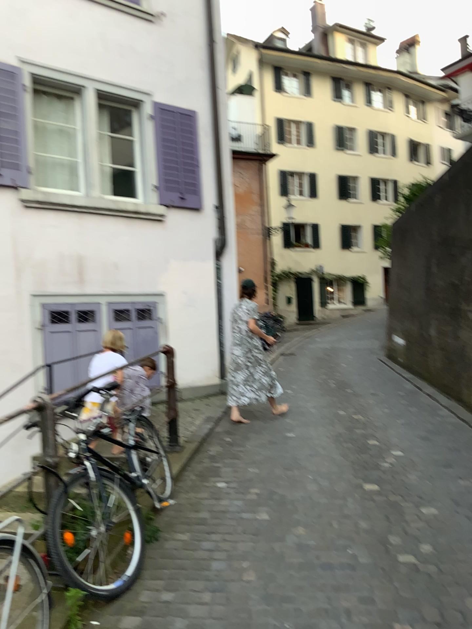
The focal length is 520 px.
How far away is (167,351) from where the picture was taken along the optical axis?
189 inches

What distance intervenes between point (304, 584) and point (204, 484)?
1.47 m

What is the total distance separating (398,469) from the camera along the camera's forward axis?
4172 millimetres

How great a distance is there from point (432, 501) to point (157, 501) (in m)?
1.90

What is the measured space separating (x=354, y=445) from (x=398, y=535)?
168cm

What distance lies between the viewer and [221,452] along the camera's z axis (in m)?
4.72

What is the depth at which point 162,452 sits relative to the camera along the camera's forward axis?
155 inches

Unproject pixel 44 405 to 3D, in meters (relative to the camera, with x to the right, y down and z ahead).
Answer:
(-1.02, 0.49, 2.76)

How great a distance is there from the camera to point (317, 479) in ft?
13.2

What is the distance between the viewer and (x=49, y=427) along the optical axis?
8.95 ft

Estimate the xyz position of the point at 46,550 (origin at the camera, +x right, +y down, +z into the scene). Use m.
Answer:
(-0.87, 1.09, 2.38)

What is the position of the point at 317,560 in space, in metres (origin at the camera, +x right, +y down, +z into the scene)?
(0.44, 1.36, 2.86)

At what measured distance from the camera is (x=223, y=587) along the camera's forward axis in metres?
2.64

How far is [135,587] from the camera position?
8.77 ft

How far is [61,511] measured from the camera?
286cm
